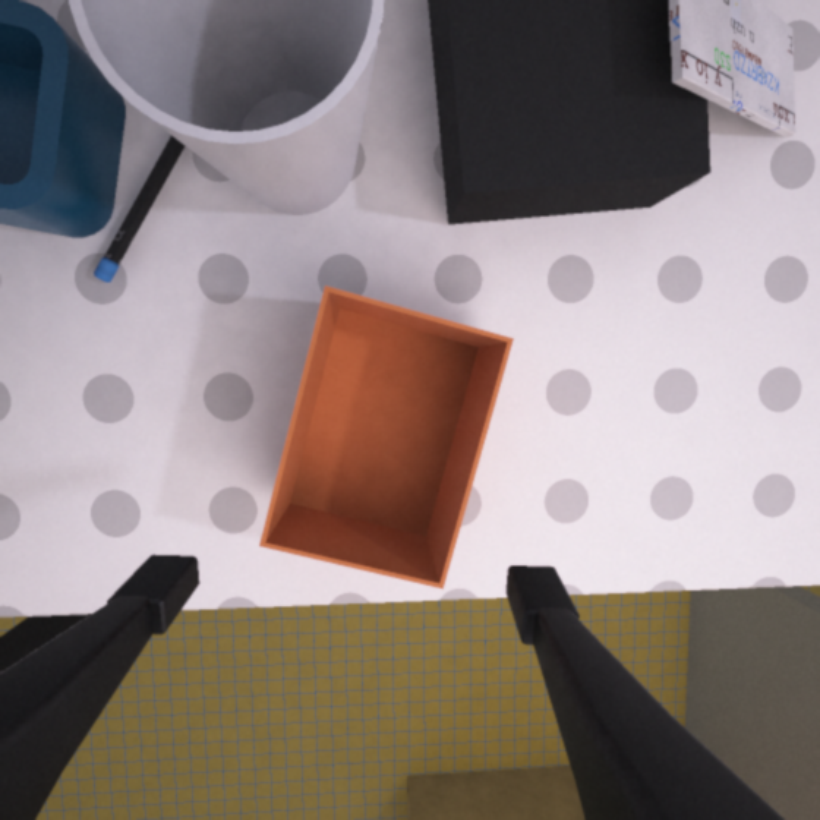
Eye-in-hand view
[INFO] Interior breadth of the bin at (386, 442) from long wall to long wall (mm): 70
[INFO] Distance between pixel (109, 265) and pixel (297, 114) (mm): 110
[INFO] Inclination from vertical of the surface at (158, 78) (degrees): 7
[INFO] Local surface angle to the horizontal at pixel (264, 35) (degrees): 83
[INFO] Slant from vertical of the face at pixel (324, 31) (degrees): 7
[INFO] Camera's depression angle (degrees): 84
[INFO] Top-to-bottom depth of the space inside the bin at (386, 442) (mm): 55
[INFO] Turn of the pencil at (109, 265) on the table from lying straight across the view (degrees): 59
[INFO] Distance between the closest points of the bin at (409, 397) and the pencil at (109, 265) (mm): 93
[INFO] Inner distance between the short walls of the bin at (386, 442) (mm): 98
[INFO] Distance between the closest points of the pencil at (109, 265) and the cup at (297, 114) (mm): 14
